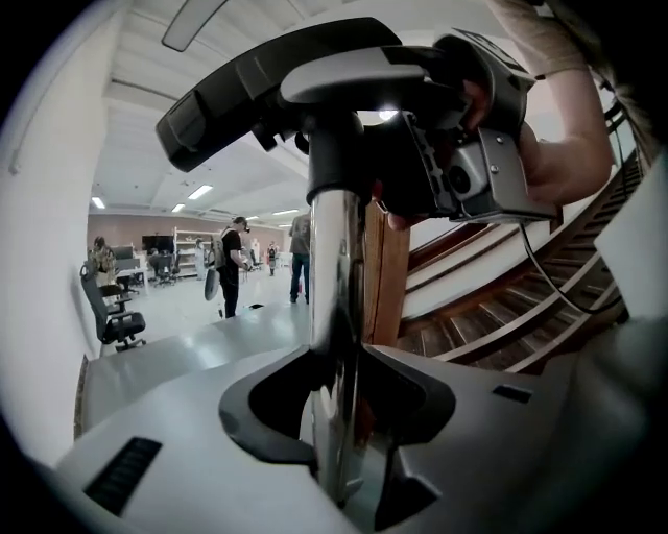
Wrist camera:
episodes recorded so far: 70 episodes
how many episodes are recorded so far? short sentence 70 episodes have been recorded so far.
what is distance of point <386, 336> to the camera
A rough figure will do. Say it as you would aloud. forty-three centimetres
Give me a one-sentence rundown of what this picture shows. A fisheye view of a shiny metal pole with a black and grey handle-like top, held near a hand, with a curved staircase on the right and an open office with people in the background.
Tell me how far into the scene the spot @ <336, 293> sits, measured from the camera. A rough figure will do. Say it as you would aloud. nine centimetres
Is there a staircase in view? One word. Yes
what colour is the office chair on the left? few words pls Black
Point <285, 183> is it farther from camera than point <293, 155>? yes
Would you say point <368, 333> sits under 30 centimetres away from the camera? no
